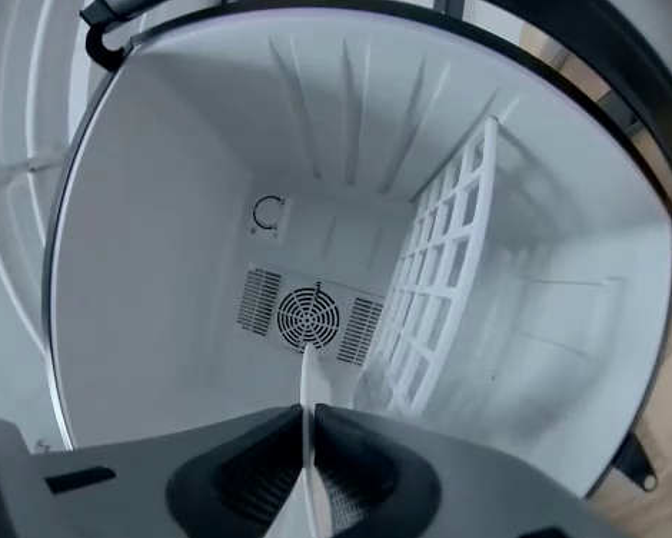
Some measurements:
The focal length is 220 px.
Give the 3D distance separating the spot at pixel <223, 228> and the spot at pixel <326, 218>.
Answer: about 13.2 centimeters
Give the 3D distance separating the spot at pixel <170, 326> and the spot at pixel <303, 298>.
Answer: about 16.4 centimeters
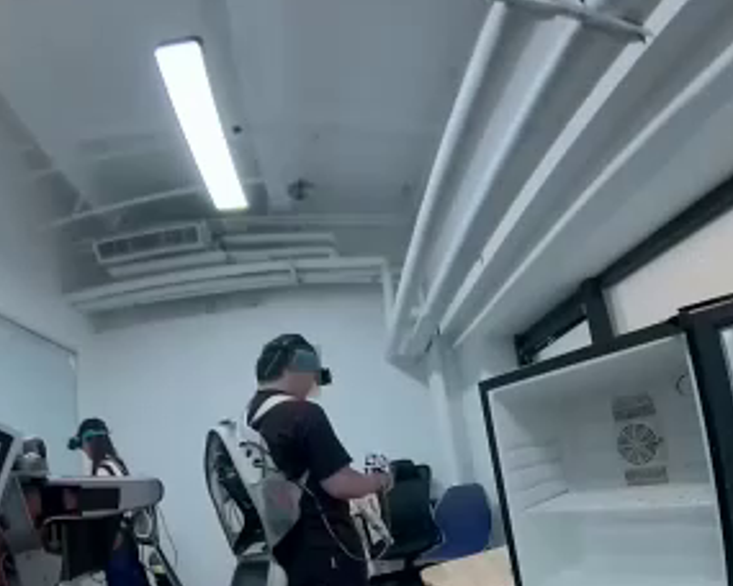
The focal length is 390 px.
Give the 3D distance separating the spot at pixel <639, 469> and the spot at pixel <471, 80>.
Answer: about 102.5 centimeters
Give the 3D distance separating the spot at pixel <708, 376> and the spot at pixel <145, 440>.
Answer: about 371.3 centimeters
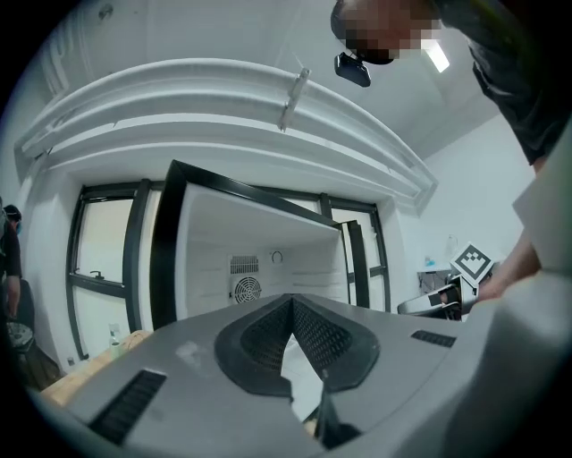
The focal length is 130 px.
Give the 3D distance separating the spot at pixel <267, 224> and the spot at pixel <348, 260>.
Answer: about 29.2 centimeters
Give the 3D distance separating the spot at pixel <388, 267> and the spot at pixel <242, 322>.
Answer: about 201.2 centimeters
